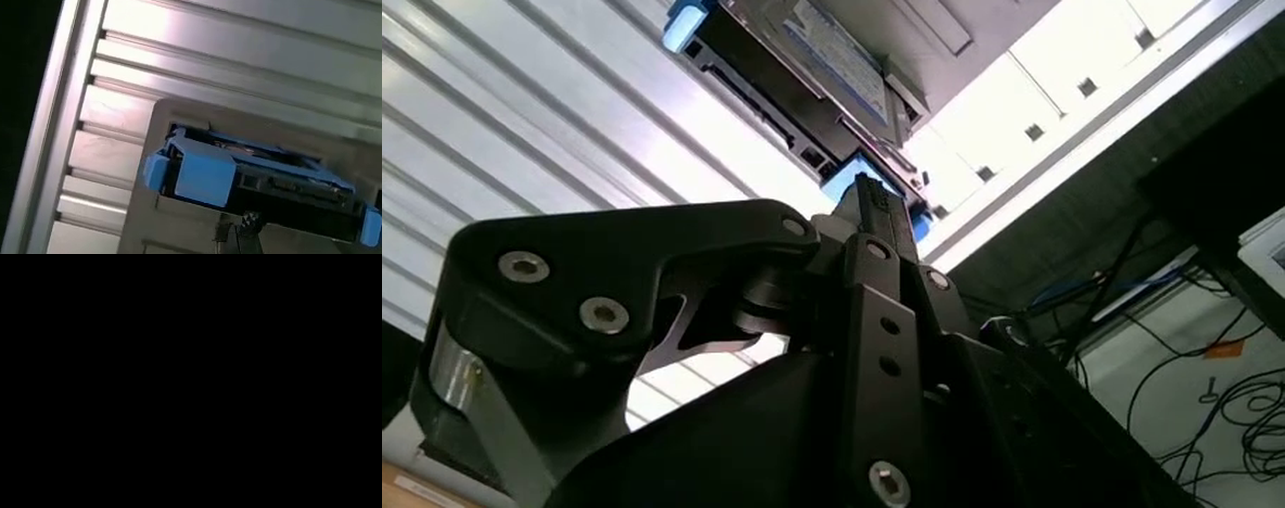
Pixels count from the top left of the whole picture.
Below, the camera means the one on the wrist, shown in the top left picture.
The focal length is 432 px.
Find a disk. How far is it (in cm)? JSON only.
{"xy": [280, 187], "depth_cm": 21.3}
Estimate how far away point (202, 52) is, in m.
0.366
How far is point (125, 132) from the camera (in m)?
0.364
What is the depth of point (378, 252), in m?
0.362
